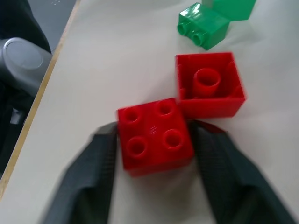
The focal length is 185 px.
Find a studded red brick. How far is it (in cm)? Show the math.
Position in the image: (154, 134)
Endpoints: (120, 144), (188, 130)
Size in the image = sqrt((188 - 120)**2 + (144 - 130)**2) = 69 px
Actual size ~ 3.4 cm
Distance = focal length * actual size / size in the image = 185 * 3.4 / 69 = 9.1 cm
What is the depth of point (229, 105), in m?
0.090
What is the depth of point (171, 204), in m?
0.085
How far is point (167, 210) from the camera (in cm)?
8.4
